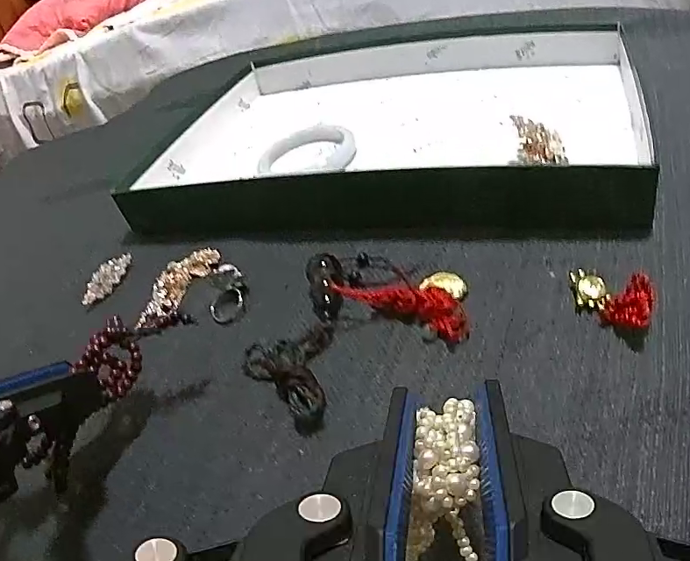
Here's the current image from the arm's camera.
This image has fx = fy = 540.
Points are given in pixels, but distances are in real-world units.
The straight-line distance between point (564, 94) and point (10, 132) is 125cm.
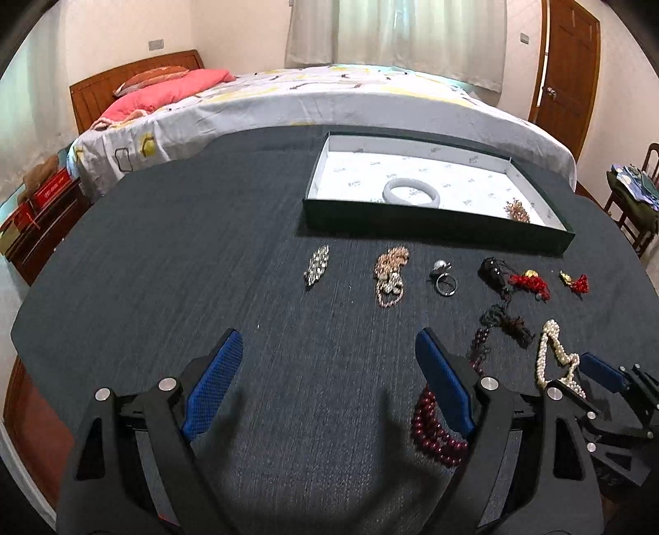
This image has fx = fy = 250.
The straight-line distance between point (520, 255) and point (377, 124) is 47cm.
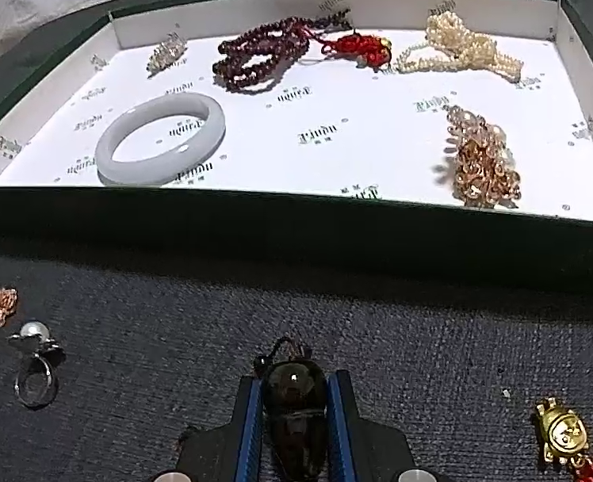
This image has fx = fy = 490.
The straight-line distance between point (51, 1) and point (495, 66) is 67cm.
